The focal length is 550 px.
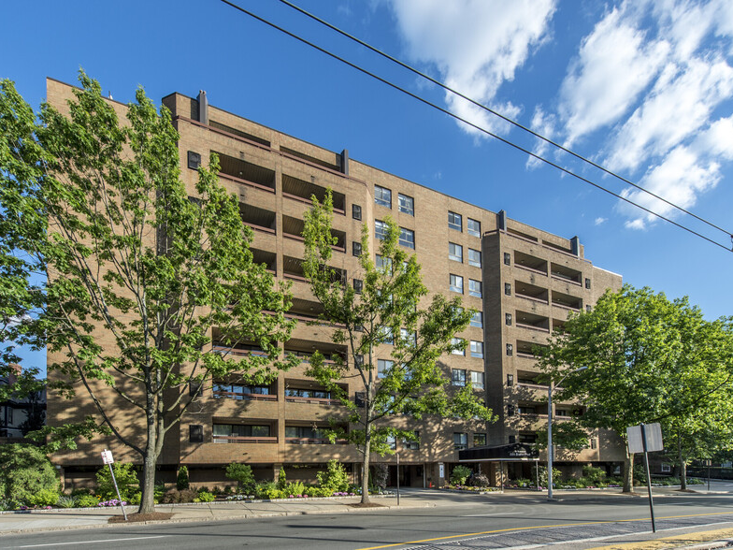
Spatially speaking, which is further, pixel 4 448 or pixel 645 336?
pixel 645 336

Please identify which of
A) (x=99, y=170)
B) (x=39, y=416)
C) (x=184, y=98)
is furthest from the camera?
(x=39, y=416)

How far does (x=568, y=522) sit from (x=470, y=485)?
24.1 meters

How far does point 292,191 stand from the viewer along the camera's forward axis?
40445mm

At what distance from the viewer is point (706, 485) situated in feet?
175

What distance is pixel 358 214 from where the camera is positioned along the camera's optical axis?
135ft

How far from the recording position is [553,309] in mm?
55261

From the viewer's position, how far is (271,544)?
573 inches

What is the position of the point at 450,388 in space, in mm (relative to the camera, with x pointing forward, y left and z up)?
(45404, -6820, -9271)

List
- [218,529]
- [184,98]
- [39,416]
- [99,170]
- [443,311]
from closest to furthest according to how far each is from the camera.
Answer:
[218,529], [99,170], [443,311], [184,98], [39,416]

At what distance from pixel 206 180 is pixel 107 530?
13.3 meters

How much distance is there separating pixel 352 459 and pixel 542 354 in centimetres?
1881

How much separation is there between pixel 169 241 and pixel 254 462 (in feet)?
45.8

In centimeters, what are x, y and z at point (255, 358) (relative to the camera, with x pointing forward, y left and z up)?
(2372, 476, -359)

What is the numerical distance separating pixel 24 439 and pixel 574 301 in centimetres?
5089

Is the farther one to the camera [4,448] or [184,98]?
[184,98]

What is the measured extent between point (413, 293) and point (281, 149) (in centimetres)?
1796

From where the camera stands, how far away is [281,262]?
36255 millimetres

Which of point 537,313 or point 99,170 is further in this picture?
point 537,313

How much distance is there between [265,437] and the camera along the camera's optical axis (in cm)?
3434

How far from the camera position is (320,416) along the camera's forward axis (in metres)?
36.0

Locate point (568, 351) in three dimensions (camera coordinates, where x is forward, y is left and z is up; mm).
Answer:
(43179, -15643, -5893)

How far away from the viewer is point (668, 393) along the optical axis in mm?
36874
